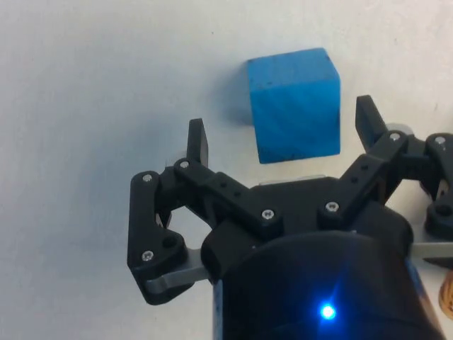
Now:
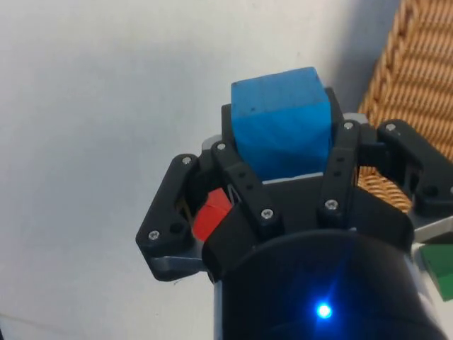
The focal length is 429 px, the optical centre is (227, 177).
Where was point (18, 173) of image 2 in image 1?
[54, 206]
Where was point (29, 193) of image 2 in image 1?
[63, 230]
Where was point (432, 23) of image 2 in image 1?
out of view
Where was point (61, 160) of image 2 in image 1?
[111, 196]
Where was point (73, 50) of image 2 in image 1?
[155, 69]
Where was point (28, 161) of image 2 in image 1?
[70, 194]
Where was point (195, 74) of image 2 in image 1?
hidden
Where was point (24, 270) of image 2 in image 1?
[39, 313]
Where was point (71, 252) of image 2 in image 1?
[99, 299]
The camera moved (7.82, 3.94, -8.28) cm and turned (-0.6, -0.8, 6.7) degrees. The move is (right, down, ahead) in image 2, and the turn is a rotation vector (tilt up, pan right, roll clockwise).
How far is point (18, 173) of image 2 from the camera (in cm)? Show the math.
Same point in image 1: (54, 206)
Lens distortion: small
Without the rotation = (54, 206) rotated by (0.6, 0.8, -6.7) degrees = (65, 221)
Parallax in y = 221 - 173 = 48 px
Pixels from centre = 221 - 177 = 44 px
Depth = (focal length * move down - pixels from centre * move ahead) / parallax = (429 * 3.94 - 44 * (-8.28)) / 48 = (1690.26 - (-364.32)) / 48 = 2054.58 / 48 = 42.8 cm
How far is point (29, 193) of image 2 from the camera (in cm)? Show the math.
Same point in image 1: (63, 230)
Lens distortion: small
Without the rotation = (63, 230) rotated by (0.6, 0.8, -6.7) degrees = (77, 243)
Parallax in y = 243 - 193 = 50 px
Pixels from centre = 243 - 177 = 66 px
Depth = (focal length * move down - pixels from centre * move ahead) / parallax = (429 * 3.94 - 66 * (-8.28)) / 50 = (1690.26 - (-546.48)) / 50 = 2236.74 / 50 = 44.7 cm
